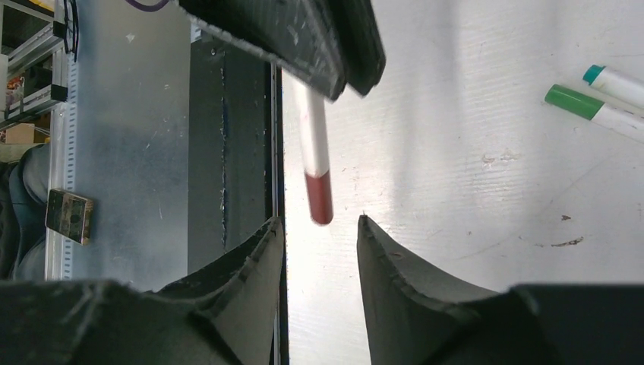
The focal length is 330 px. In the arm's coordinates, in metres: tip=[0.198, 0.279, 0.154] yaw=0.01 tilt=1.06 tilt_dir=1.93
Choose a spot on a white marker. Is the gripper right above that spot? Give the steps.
White marker: pixel (607, 80)
Spot straight below the gripper: (410, 218)
Offset right in the image: about 0.128 m
Offset up in the image: about 0.086 m
Image right, in the arm's axes = (cos(yaw), sin(yaw)) = (cos(0.01), sin(0.01)) = (1.000, 0.010)
Image up, in the arm's axes = (-sin(yaw), cos(yaw)) = (-0.010, 1.000)
Move = offset right * image right + offset up * image up = 0.128 * (1.000, 0.010) + 0.086 * (-0.010, 1.000) = (0.127, 0.087) m
New position = tip + move = (0.198, 0.279) + (0.127, 0.087) = (0.325, 0.366) m
Length of the move = sqrt(0.127^2 + 0.087^2) = 0.154 m
Lined up (within 0.02 m)? 0.154 >= 0.02, so no
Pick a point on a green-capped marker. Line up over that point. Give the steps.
Green-capped marker: pixel (564, 98)
Spot straight below the gripper: (410, 218)
Offset right in the image: about 0.106 m
Offset up in the image: about 0.079 m
Image right, in the arm's axes = (cos(yaw), sin(yaw)) = (cos(0.01), sin(0.01)) = (1.000, 0.010)
Image up, in the arm's axes = (-sin(yaw), cos(yaw)) = (-0.010, 1.000)
Move = offset right * image right + offset up * image up = 0.106 * (1.000, 0.010) + 0.079 * (-0.010, 1.000) = (0.105, 0.080) m
New position = tip + move = (0.198, 0.279) + (0.105, 0.080) = (0.303, 0.359) m
Length of the move = sqrt(0.105^2 + 0.080^2) = 0.132 m
Lined up before the move (within 0.02 m)? 0.132 >= 0.02, so no
